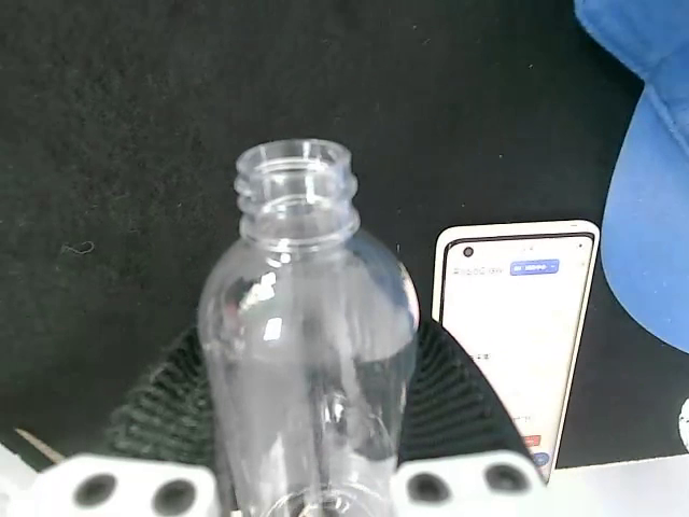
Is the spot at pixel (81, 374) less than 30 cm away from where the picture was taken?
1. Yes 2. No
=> 1
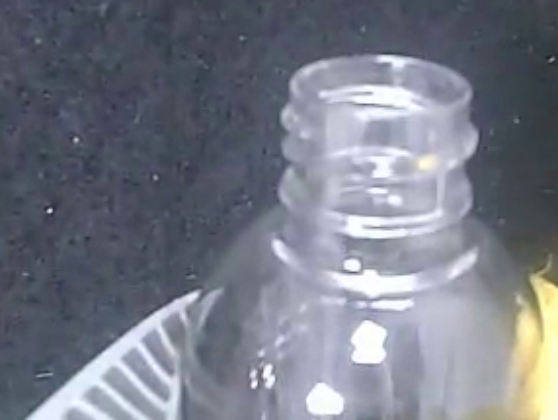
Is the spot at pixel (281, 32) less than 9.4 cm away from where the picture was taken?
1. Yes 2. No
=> 2
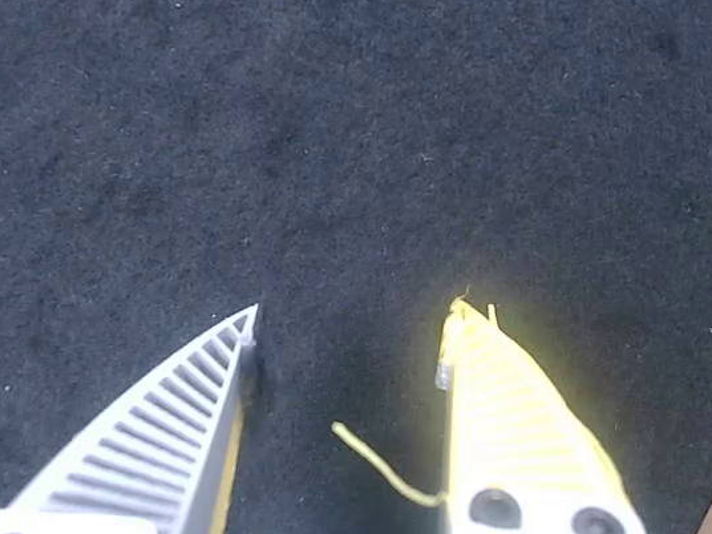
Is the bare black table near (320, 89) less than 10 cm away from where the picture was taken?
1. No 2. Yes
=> 1
